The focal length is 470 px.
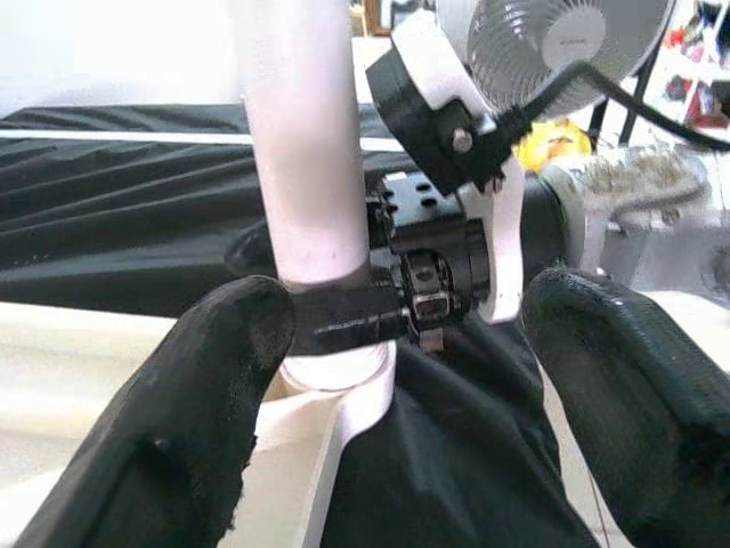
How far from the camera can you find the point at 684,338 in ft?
0.215

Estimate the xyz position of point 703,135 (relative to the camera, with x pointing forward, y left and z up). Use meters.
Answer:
(0.178, -0.128, 0.054)

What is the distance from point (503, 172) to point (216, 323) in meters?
0.111

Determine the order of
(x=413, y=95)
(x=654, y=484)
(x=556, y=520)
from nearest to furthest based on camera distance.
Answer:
(x=654, y=484) < (x=413, y=95) < (x=556, y=520)

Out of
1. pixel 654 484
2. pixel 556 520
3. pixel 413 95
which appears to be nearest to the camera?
pixel 654 484

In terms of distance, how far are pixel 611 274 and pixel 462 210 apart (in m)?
0.066

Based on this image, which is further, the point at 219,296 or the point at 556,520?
the point at 556,520

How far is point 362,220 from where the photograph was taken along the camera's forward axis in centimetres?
16.7

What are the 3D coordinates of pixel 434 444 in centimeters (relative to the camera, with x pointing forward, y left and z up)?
(24.1, -3.3, -8.7)

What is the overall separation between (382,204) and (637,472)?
133mm

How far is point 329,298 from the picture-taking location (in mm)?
171

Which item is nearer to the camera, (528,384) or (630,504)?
(630,504)

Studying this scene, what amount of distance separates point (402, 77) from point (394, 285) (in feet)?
0.242

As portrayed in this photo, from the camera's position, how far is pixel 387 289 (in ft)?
0.575

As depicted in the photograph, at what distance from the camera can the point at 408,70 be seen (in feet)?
0.461

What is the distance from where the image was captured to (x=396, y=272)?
0.182m

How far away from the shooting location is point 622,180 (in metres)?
0.170

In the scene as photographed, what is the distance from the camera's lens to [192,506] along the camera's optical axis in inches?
2.39

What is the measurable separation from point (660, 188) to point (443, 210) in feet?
0.261

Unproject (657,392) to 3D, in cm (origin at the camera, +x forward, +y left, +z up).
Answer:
(6.0, -3.7, -1.5)

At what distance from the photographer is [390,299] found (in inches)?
6.90

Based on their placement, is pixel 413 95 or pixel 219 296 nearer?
pixel 219 296

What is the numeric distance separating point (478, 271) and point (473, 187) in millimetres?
30
